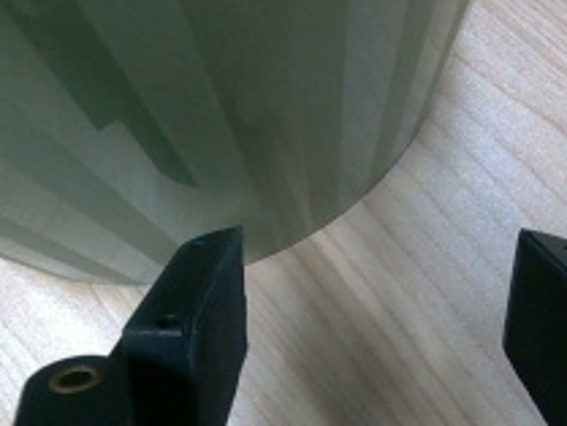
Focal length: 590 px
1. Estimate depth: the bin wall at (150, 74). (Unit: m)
0.074 metres
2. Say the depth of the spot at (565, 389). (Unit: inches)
3.2 inches
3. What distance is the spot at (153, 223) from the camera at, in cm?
9.4 centimetres
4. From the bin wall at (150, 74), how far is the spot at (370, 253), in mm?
81 millimetres
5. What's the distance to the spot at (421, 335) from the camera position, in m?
0.132 metres
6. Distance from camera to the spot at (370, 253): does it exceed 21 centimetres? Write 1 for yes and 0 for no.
0
